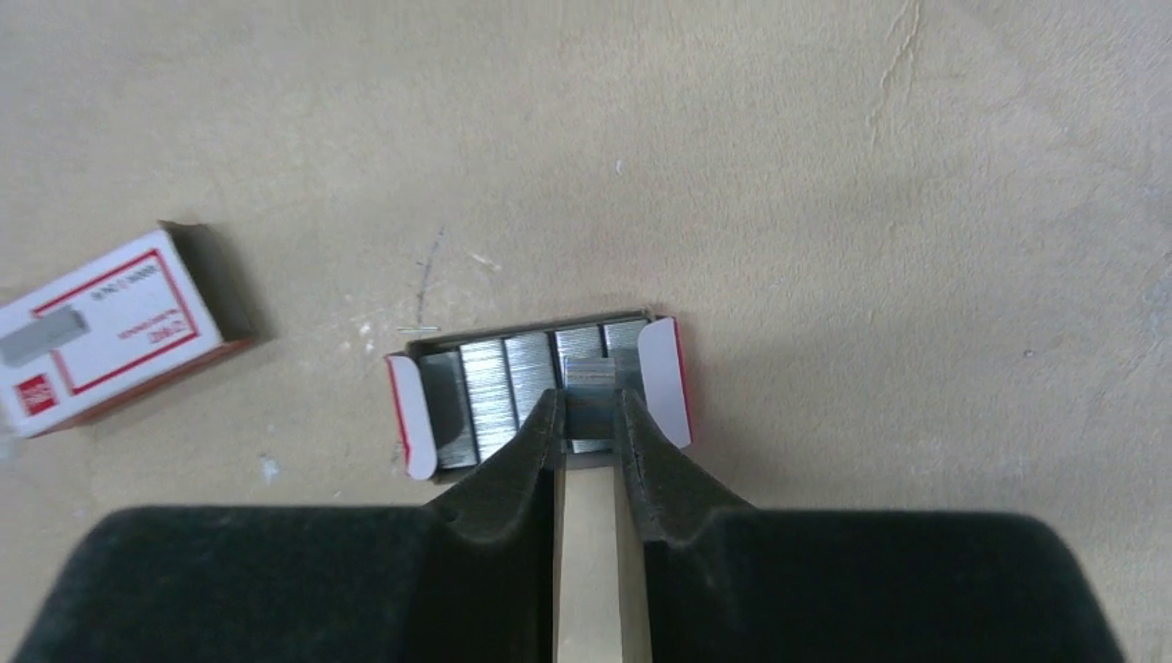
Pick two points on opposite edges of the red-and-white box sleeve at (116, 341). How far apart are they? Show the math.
Real size ≈ 3.8 cm
Edge pixels: (81, 266), (141, 394)
Size in the image = sqrt((141 - 81)^2 + (394 - 266)^2) = 141 px
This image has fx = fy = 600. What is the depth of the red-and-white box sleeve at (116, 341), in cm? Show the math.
Distance from the camera = focal length * real size / size in the image = 600 * 3.8 / 141 = 16.2 cm
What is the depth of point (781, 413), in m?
0.171
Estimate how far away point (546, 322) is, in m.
0.170
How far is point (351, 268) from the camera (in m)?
0.176
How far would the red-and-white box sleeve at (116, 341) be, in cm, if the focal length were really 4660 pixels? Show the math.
Distance from the camera = focal length * real size / size in the image = 4660 * 3.8 / 141 = 125.6 cm
